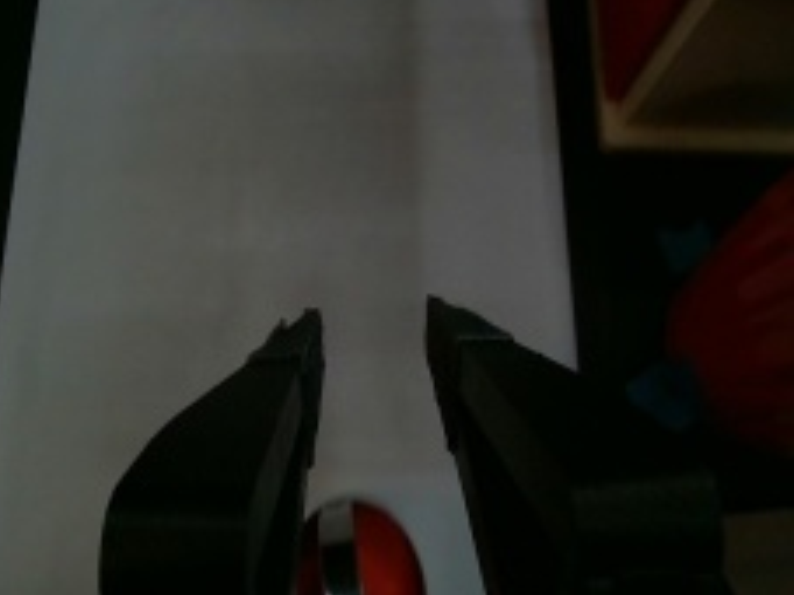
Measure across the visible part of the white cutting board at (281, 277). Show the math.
True size ≈ 27.5 cm
Endpoints: (7, 240), (569, 316)
Size in pixels = √((569 − 7)² + (316 − 240)²) = 567 px
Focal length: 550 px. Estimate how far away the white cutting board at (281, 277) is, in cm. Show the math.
Depth = focal length × true size / size in pixels = 550 × 27.5 / 567 = 26.7 cm
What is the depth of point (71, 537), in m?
0.238
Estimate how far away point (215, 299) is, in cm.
26.1
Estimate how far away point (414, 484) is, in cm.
24.0
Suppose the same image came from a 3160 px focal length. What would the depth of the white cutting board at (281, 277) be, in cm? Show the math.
Depth = focal length × true size / size in pixels = 3160 × 27.5 / 567 = 153.3 cm
